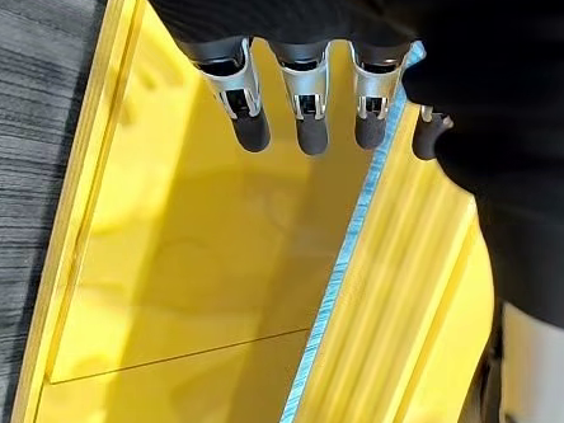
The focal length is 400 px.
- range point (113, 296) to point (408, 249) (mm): 372
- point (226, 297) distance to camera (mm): 524
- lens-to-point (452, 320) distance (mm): 129
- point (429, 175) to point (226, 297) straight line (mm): 432
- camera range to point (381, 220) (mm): 139
